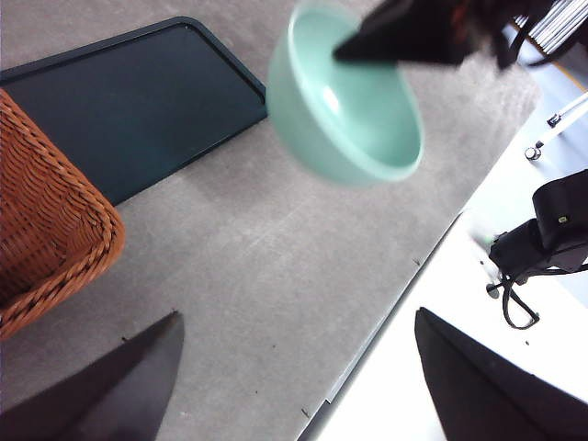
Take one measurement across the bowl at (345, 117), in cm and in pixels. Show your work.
Real size: about 12.6 cm
Edges: (283, 35), (399, 179)
Size in the image = sqrt((399 - 283)^2 + (179 - 35)^2) = 185 px
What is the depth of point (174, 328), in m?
0.113
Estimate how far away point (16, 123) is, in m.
0.304
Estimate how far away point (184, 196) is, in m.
0.401
